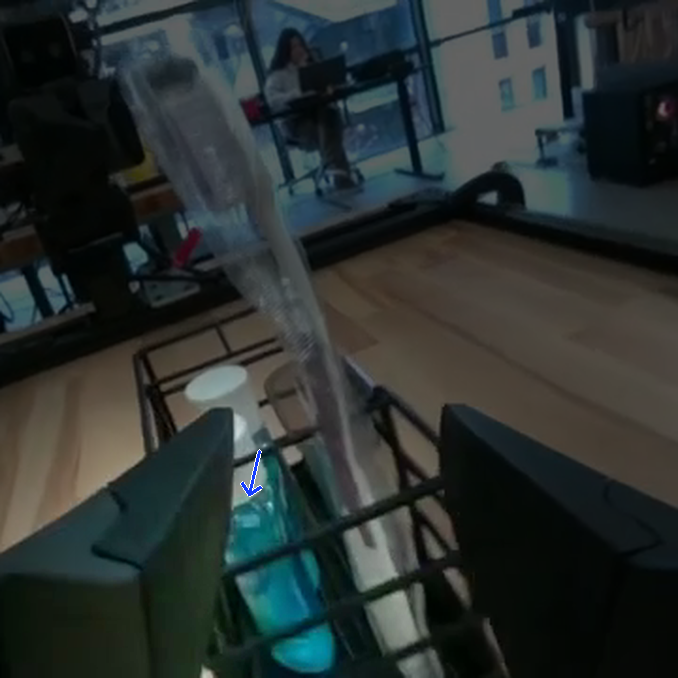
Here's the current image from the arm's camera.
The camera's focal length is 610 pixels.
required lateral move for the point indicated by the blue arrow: left
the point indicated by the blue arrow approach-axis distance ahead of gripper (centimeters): 5.9
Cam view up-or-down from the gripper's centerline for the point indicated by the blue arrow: down
